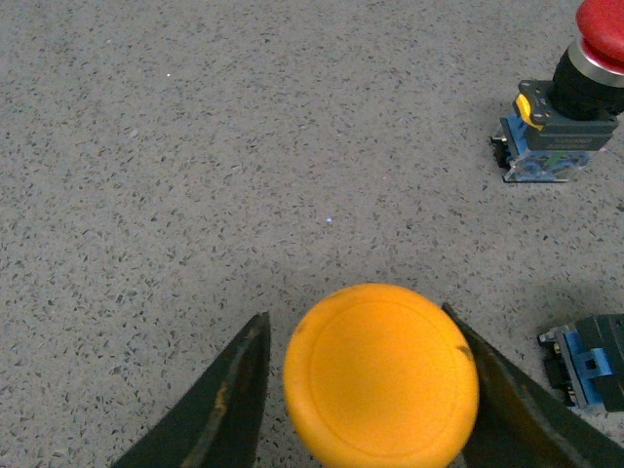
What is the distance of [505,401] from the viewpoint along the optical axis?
0.229 feet

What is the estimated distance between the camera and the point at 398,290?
3.19 inches

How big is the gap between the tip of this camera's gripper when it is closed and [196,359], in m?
0.072

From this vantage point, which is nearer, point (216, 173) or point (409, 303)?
point (409, 303)

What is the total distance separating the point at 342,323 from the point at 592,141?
155 millimetres

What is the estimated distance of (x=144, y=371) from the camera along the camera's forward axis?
142 millimetres

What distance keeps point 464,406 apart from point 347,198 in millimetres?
123

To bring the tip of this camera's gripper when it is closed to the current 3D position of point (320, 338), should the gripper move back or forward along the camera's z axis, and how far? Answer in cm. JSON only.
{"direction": "back", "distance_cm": 2.7}

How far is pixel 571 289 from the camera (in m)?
0.162

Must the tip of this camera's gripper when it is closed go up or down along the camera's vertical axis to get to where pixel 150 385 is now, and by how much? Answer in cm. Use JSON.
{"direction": "down", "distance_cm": 3.1}

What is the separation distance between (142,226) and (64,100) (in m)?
0.097

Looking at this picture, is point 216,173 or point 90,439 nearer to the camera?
point 90,439

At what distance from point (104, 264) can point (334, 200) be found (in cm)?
10.3

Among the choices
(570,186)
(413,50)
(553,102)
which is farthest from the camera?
(413,50)

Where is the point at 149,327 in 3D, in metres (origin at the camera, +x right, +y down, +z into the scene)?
(-0.063, 0.034, 0.150)

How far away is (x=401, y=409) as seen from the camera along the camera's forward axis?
0.224 ft

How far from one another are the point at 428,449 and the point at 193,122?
186 millimetres

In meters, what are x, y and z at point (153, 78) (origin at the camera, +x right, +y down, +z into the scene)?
(-0.089, -0.091, 0.217)

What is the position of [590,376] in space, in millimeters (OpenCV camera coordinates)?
(90, 44, 125)

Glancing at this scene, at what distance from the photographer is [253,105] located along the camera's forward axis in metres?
0.209

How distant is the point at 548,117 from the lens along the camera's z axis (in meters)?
0.159

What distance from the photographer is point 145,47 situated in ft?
0.755

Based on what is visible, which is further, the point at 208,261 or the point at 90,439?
the point at 208,261

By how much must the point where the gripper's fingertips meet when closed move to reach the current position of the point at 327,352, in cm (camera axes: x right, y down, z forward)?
(-0.6, 0.0, -2.9)

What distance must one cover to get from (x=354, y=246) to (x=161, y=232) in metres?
0.085

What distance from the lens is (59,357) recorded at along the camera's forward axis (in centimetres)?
14.4

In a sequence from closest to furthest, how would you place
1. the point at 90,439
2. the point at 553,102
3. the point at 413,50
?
the point at 90,439 → the point at 553,102 → the point at 413,50
